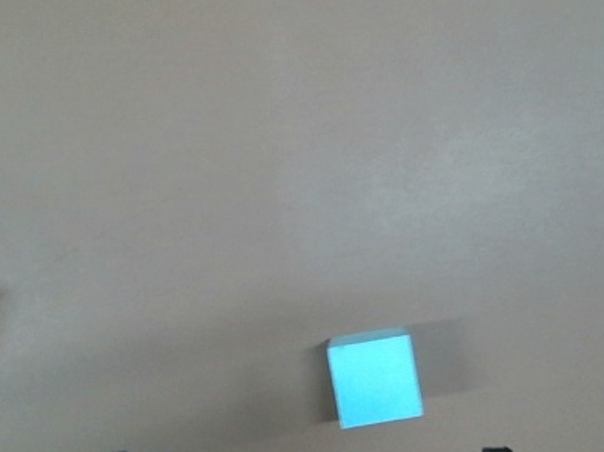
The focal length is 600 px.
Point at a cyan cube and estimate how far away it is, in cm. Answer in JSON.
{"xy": [372, 365], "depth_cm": 42.8}
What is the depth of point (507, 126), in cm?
48.9
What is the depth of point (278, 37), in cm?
49.6
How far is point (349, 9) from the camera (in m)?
0.495
